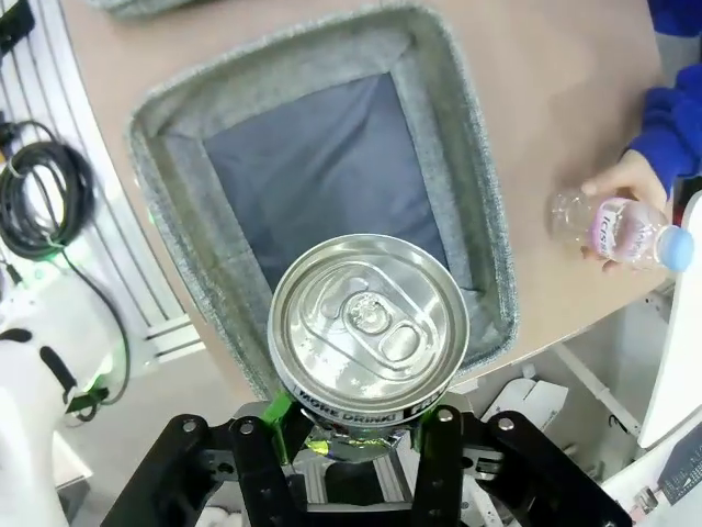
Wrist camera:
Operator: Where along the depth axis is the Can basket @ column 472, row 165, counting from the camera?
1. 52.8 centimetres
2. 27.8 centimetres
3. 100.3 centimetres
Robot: 2.
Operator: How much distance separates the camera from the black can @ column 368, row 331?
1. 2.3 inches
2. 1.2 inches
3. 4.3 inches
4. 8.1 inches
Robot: 3.
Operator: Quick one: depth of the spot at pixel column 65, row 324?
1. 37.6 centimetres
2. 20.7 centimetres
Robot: 1.
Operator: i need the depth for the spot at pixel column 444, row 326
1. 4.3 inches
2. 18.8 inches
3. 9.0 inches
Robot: 1.
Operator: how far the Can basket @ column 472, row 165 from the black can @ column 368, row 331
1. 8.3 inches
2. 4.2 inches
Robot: 1.
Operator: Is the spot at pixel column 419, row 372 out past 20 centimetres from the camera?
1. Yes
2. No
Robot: 2.
